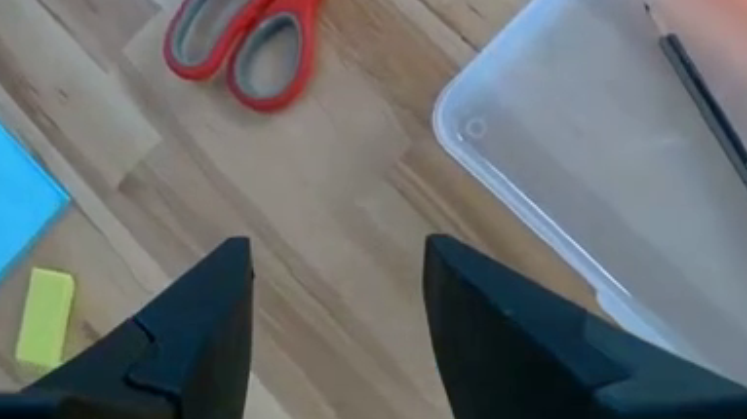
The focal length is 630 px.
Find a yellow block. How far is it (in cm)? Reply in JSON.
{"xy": [51, 287], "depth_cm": 30.5}
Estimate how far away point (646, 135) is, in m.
0.271
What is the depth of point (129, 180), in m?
0.309
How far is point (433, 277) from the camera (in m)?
0.102
